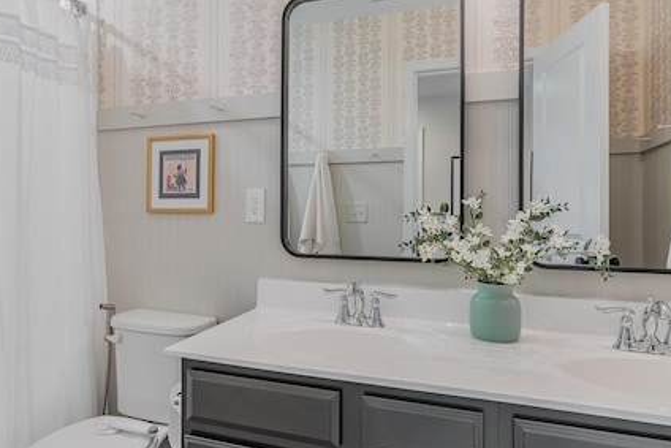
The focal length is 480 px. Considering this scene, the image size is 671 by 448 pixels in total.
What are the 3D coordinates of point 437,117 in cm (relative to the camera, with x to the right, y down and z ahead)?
(32, -33, 153)

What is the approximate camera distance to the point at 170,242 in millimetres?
1859

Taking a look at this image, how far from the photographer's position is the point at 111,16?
1.93 m

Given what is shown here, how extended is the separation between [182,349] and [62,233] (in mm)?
826

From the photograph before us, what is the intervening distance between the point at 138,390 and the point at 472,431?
4.03ft

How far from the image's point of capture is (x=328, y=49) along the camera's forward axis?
64.4 inches

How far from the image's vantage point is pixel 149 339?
1.70m

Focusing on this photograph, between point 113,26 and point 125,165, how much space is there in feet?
1.91

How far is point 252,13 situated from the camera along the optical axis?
172 centimetres

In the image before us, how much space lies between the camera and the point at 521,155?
4.79 ft

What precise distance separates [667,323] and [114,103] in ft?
6.61

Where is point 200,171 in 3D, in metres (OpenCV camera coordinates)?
(-0.52, -0.20, 1.80)

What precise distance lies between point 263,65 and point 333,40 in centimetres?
27

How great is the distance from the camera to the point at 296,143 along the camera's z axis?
1675mm

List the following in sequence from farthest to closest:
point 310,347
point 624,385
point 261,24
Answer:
point 261,24, point 310,347, point 624,385

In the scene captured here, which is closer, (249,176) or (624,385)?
(624,385)

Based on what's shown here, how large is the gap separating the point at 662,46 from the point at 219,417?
151 cm

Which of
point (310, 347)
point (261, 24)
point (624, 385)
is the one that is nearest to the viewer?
point (624, 385)

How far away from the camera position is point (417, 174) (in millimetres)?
1553

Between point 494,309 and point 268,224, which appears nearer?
point 494,309

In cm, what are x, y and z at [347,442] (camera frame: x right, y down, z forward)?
(2, 48, 109)

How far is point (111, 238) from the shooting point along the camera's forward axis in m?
1.96
